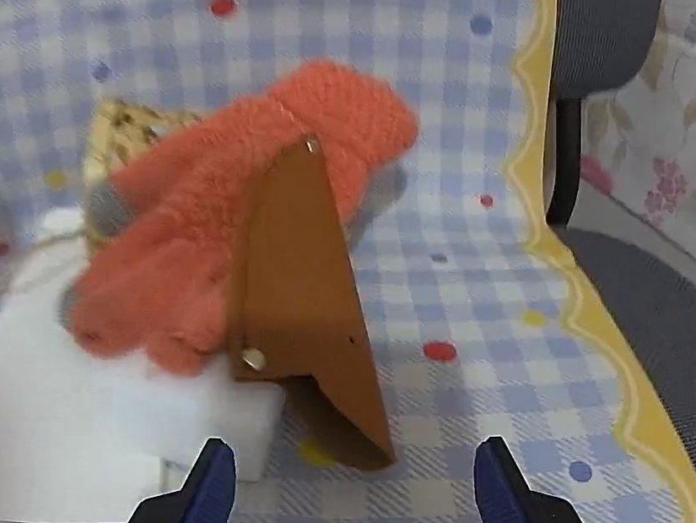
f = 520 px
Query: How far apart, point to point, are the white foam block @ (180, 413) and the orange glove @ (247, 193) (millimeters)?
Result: ~95 millimeters.
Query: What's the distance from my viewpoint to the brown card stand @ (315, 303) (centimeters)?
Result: ~18.4 centimeters.
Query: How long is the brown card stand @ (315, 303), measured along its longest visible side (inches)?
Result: ~4.5 inches.
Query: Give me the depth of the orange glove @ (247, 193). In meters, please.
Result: ~0.208 meters.
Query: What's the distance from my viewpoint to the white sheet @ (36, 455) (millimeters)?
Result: ~164 millimeters.
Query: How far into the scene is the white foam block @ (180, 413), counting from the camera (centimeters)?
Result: ~16.5 centimeters.
